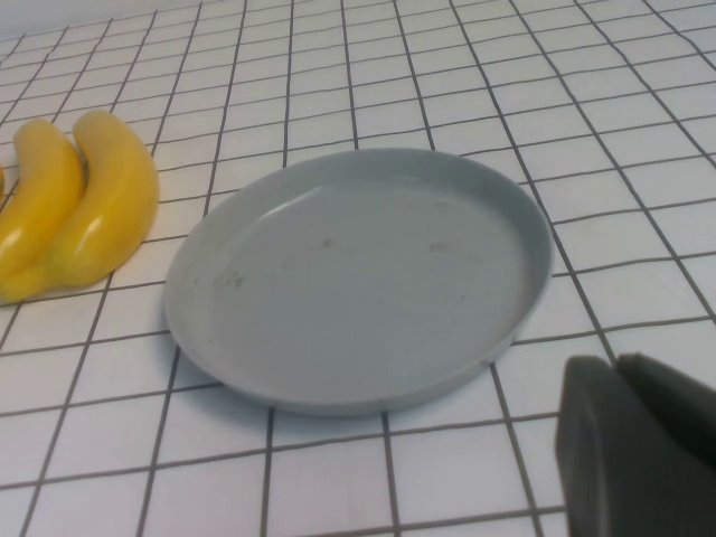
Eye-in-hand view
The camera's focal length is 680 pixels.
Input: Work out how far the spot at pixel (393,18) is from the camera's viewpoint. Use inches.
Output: I'd say 24.3 in.
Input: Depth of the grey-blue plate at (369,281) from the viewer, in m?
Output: Close to 0.351 m.
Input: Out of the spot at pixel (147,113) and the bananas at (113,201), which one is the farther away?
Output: It would be the spot at pixel (147,113).
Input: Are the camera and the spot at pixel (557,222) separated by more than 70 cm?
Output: nope
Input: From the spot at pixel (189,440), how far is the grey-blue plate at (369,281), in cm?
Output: My estimate is 11.9 cm.
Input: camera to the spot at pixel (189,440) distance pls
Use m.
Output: Somewhere near 0.297 m.
